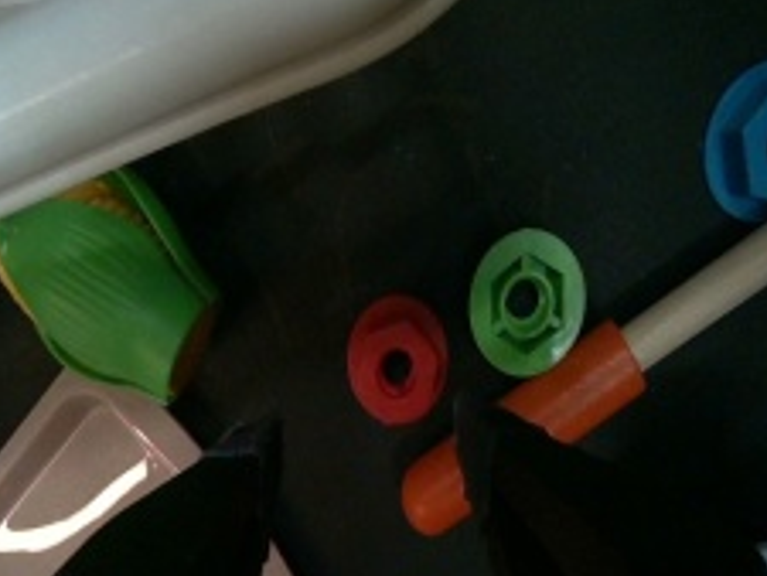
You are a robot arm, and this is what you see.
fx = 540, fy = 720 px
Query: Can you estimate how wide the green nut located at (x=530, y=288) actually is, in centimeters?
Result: 3.4
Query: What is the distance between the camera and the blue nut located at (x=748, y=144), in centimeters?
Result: 15.2
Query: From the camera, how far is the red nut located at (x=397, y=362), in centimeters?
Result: 18.4
